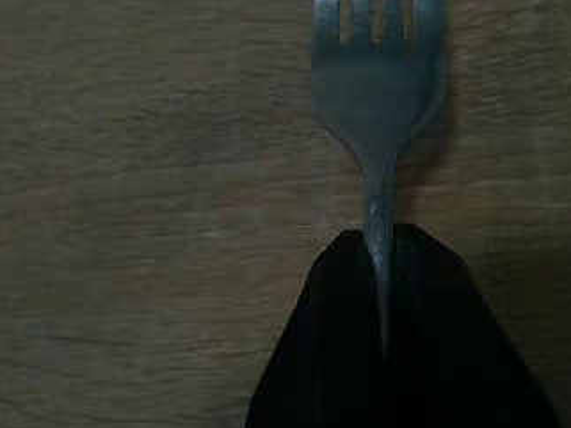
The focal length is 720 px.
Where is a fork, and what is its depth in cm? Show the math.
Location: (377, 82)
Edges: (313, 95), (442, 95)
Apparent size = 442 - 313 = 129 px
Physical size ≈ 2.0 cm
Depth = focal length · physical size / apparent size = 720 · 2.0 / 129 = 11.2 cm
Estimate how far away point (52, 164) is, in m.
0.134
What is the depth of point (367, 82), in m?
0.114
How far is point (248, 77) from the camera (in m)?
0.136
